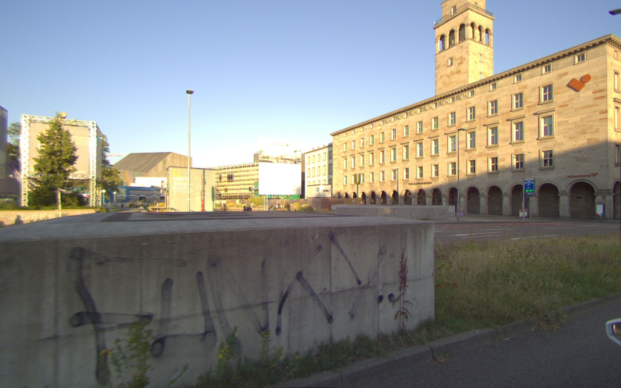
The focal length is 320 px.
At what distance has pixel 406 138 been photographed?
206ft

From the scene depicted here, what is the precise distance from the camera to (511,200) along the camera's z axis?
48785 millimetres

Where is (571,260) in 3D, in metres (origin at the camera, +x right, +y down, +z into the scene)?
(5.39, 1.28, 6.63)

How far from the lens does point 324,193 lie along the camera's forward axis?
72.6 m

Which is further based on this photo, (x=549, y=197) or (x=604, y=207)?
(x=549, y=197)

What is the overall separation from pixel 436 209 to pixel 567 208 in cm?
2185

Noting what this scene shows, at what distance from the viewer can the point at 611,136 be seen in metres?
37.4

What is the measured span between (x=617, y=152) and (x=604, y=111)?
5.80m

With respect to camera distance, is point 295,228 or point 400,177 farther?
point 400,177

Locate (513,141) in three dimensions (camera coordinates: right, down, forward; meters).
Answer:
(28.42, -7.51, 45.20)

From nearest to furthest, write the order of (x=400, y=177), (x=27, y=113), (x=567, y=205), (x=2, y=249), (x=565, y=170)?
(x=2, y=249)
(x=27, y=113)
(x=565, y=170)
(x=567, y=205)
(x=400, y=177)

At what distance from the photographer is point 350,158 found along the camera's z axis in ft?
262

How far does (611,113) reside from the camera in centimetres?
3808

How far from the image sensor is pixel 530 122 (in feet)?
140

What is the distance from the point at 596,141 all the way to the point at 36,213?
5509cm

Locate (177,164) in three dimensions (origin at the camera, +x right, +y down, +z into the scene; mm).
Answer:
(-10445, -2361, 24519)

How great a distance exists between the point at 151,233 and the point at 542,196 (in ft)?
178

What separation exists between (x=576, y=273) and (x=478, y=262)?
1441 mm

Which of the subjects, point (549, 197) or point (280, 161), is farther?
point (549, 197)

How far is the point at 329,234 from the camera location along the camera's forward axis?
286cm

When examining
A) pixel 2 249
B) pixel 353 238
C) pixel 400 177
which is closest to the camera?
pixel 353 238

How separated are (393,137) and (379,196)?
42.0 ft

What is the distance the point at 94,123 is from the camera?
99.2ft
